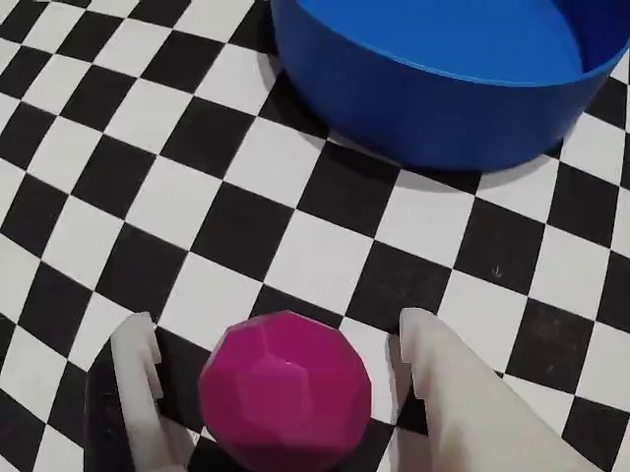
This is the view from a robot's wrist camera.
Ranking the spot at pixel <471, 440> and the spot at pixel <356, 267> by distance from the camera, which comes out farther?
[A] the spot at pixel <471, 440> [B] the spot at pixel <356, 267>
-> B
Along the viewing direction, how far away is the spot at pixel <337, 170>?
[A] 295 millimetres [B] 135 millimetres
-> B
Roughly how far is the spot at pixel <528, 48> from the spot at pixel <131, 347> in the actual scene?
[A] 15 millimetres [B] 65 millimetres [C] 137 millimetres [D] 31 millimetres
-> C
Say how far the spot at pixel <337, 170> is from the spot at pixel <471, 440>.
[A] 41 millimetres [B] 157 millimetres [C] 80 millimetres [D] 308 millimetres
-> C
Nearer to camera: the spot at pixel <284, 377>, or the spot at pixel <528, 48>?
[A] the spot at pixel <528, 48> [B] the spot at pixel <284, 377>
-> B
